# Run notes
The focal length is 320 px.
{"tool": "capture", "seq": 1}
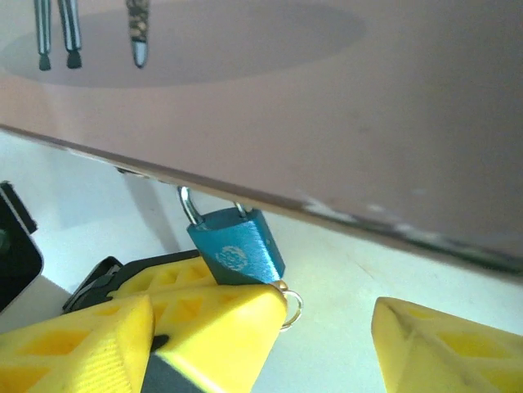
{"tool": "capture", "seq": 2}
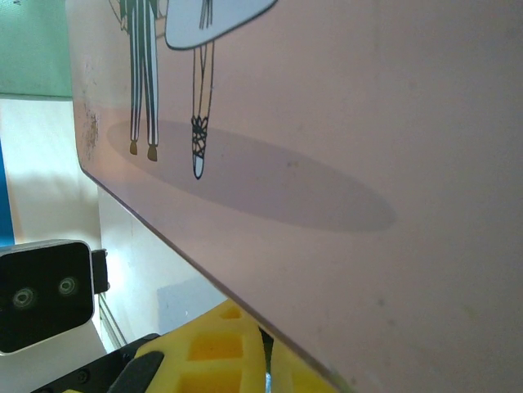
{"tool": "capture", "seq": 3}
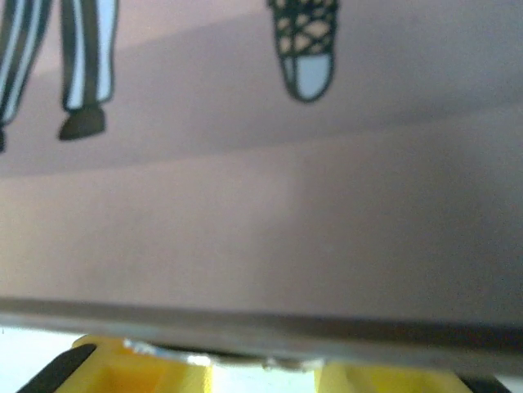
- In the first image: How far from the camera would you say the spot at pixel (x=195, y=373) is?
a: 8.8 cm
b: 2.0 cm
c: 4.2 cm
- a: 8.8 cm
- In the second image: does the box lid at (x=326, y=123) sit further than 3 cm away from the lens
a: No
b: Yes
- b: Yes
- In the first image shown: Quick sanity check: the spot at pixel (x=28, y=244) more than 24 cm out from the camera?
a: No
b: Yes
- a: No
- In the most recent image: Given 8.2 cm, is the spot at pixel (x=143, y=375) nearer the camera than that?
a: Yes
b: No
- a: Yes
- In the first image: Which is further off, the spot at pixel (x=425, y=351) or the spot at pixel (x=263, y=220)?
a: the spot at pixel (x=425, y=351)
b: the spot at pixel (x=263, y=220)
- b: the spot at pixel (x=263, y=220)
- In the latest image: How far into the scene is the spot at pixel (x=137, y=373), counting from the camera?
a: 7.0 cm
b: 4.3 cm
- b: 4.3 cm
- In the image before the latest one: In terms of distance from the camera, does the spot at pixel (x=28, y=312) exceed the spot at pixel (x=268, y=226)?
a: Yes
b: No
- a: Yes
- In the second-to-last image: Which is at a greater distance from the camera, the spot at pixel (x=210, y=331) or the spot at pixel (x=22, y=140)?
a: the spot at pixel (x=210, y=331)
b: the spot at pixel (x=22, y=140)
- b: the spot at pixel (x=22, y=140)
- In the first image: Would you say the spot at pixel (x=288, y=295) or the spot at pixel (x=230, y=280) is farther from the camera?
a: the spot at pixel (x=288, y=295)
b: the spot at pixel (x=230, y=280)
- a: the spot at pixel (x=288, y=295)
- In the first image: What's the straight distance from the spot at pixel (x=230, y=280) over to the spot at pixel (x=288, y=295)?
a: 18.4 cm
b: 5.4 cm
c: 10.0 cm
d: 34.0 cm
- b: 5.4 cm
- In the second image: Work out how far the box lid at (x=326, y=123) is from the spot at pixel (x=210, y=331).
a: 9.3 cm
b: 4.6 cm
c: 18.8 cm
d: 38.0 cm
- b: 4.6 cm
